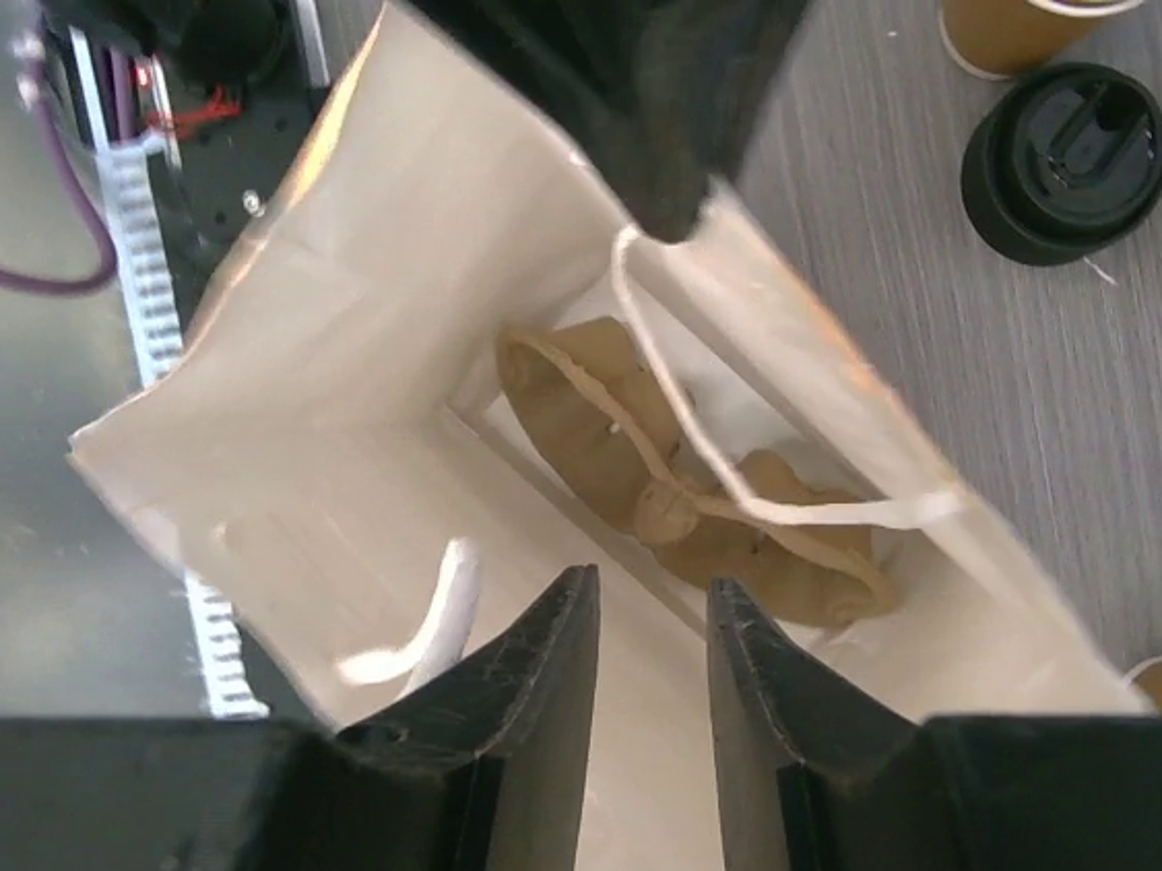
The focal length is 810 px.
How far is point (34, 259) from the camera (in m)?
0.421
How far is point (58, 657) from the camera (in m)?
0.436
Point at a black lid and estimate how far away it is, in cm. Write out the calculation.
Pixel: (1066, 166)
Edges: (1022, 80), (1103, 242)
Span in pixels = sqrt((1103 - 1022)^2 + (242 - 80)^2) = 181 px
Actual span ≈ 8.5 cm
Distance from the camera = focal length * actual span / span in pixels = 810 * 8.5 / 181 = 38.0 cm
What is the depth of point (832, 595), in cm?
37.0
